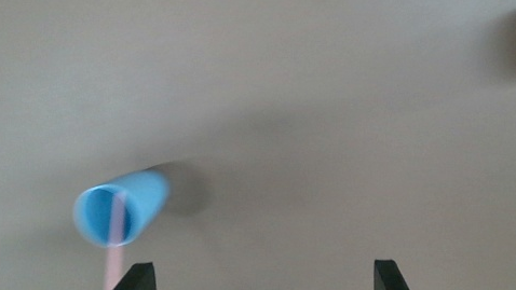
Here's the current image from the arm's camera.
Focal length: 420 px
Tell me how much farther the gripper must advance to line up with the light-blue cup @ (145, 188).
Roughly 14.3 in

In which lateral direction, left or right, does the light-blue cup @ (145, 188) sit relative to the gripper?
Left

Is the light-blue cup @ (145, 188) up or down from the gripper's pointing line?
Down

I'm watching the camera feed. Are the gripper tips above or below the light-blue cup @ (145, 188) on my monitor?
Below

